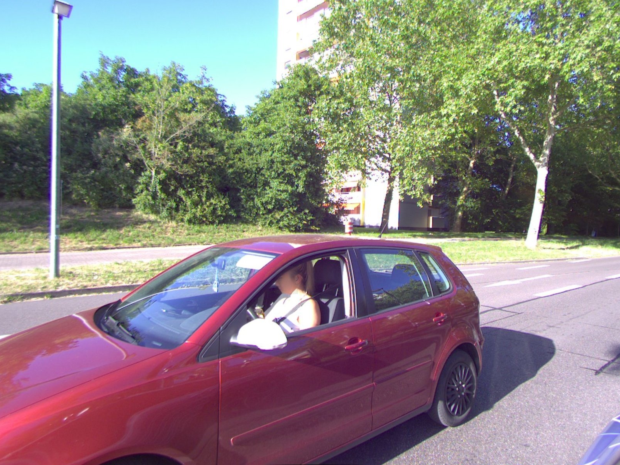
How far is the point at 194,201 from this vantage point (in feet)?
66.8

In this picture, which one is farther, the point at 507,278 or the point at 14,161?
the point at 14,161

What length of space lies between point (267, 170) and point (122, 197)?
305 inches

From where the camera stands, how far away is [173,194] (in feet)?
65.5

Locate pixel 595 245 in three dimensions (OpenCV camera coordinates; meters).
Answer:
(19.88, 0.86, 26.53)

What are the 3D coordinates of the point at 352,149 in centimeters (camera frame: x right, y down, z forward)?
(238, -452, 2162)

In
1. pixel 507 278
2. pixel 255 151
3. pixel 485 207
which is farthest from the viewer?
pixel 485 207

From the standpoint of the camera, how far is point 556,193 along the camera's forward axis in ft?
141

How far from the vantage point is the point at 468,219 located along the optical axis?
38.8 meters

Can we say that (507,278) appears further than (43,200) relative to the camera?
No

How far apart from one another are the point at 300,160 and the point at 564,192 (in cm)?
3305

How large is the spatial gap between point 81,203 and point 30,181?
2253 millimetres

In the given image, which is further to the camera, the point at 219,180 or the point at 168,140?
the point at 219,180

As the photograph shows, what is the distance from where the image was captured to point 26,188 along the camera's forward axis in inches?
696

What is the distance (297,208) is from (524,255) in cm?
1240

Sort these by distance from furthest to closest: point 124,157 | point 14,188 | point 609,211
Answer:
point 609,211 → point 124,157 → point 14,188

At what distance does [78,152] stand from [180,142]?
5358 millimetres

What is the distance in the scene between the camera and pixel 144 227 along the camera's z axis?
17.9 m

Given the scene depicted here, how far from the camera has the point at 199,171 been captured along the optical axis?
21.0 m

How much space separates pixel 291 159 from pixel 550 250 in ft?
50.0

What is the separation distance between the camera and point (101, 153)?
19.4 m

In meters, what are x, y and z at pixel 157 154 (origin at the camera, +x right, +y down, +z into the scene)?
(-7.45, -3.69, 18.94)

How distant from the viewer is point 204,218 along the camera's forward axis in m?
19.9
